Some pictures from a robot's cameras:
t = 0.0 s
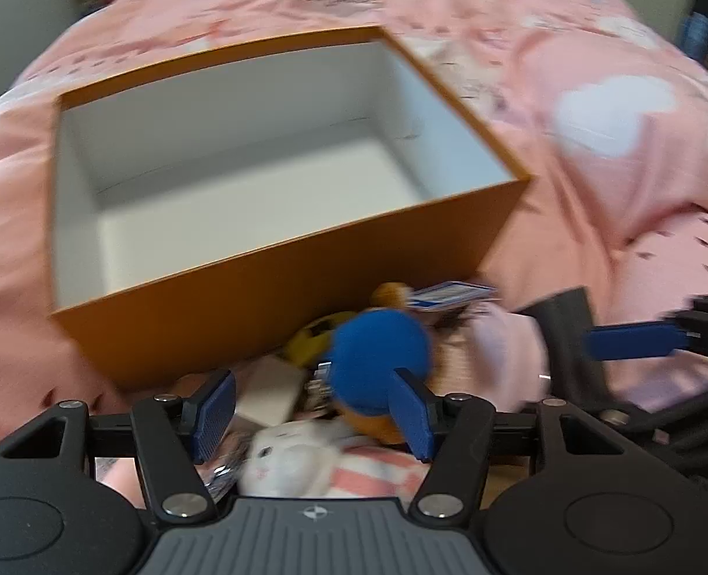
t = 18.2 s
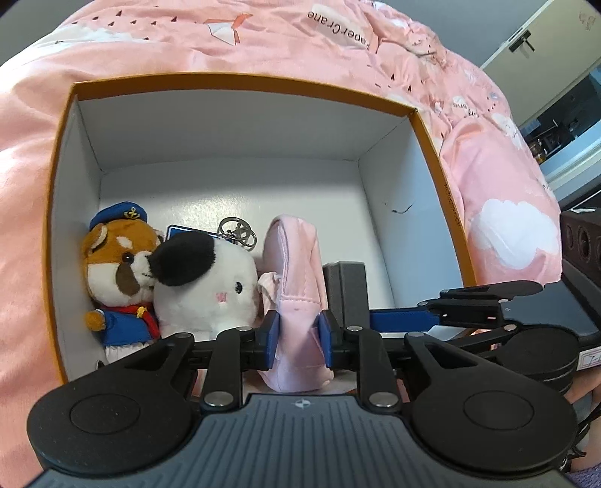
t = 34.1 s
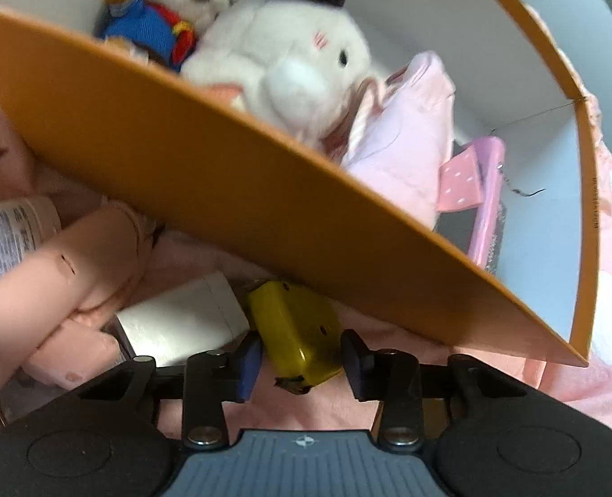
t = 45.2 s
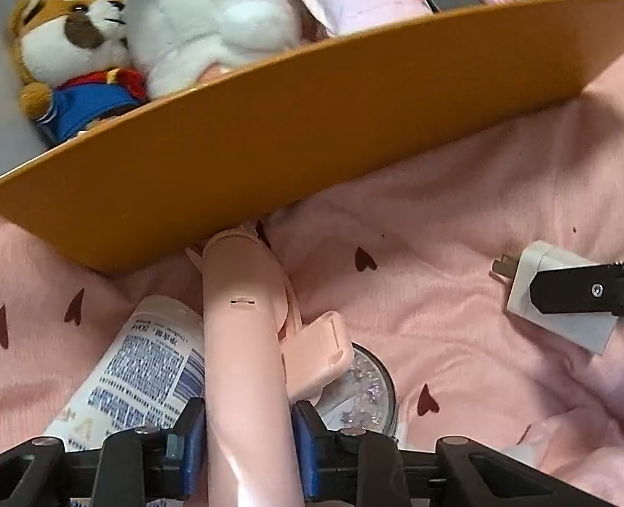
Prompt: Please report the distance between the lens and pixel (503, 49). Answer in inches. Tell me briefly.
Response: Estimated at 5.8 inches.

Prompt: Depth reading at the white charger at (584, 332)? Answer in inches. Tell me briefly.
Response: I'd say 7.0 inches.

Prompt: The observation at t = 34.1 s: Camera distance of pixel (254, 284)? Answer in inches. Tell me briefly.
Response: 6.5 inches, roughly.

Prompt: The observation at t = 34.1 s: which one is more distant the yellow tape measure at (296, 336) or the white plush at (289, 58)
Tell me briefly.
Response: My answer is the yellow tape measure.

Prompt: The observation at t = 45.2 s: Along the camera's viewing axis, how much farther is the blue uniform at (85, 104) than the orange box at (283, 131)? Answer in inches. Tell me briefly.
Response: 1.1 inches.

